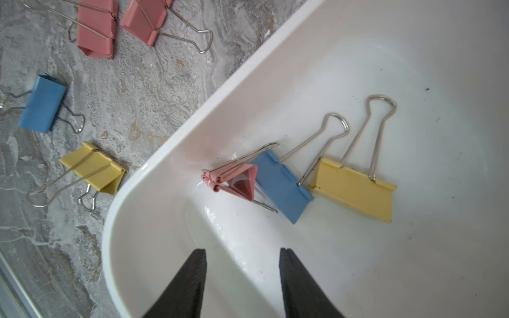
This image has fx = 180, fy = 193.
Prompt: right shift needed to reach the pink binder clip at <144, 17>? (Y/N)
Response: N.

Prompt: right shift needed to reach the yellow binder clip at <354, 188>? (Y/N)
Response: Y.

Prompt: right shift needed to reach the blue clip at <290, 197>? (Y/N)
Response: Y.

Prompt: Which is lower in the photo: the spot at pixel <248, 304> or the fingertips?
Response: The spot at pixel <248, 304>.

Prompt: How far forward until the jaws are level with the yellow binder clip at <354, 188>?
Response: 3.8 cm.

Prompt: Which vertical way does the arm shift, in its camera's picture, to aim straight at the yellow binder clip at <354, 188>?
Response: Up.

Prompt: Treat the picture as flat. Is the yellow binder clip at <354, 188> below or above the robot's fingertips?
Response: Above.

